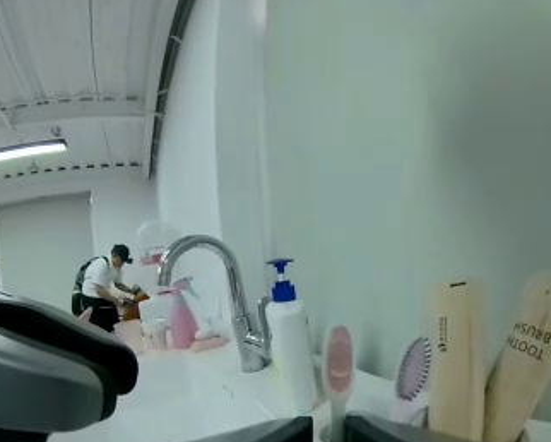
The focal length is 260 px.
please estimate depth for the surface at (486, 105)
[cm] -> ~27.2 centimeters
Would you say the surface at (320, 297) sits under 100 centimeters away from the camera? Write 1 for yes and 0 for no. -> 1
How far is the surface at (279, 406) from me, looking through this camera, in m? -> ~0.294 meters
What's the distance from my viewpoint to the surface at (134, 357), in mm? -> ~109 millimeters
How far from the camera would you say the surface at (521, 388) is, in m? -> ~0.091 meters
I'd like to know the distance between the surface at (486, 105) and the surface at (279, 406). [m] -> ~0.496 meters
